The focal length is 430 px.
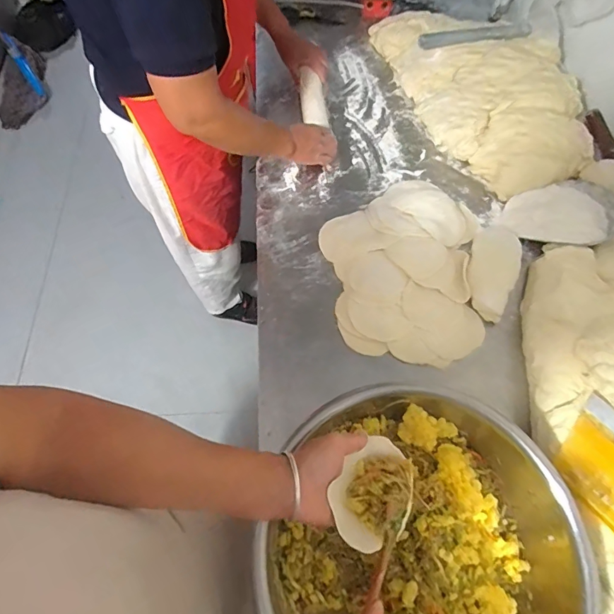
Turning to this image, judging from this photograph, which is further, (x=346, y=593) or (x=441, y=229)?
(x=441, y=229)

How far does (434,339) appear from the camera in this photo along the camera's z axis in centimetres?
73.9

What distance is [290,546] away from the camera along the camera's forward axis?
1.807 ft

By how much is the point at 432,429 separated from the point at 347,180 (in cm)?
54.7

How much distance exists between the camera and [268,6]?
92.1 cm

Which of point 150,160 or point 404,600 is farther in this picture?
point 150,160

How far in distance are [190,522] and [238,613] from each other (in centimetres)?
11.4

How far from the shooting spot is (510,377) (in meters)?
0.78

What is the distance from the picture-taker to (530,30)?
3.469ft

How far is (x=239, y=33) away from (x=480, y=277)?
0.60 metres

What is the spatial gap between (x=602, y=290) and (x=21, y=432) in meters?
0.81

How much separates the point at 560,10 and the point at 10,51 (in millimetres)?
2045

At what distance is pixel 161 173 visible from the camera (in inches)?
34.19

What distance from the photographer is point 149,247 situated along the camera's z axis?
183.9cm

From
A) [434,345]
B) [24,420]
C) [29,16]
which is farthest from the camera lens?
[29,16]

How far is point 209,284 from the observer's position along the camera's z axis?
124.6 cm

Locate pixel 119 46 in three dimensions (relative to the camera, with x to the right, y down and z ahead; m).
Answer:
(-0.327, -0.452, 0.751)

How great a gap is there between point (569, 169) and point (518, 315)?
36.4 centimetres

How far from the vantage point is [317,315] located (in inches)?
29.83

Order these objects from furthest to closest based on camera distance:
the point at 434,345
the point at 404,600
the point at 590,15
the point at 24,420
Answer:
the point at 590,15 > the point at 434,345 > the point at 404,600 > the point at 24,420

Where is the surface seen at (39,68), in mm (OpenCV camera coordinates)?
(-1190, -1058, 1917)

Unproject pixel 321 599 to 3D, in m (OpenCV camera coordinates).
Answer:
(0.019, 0.373, 0.548)
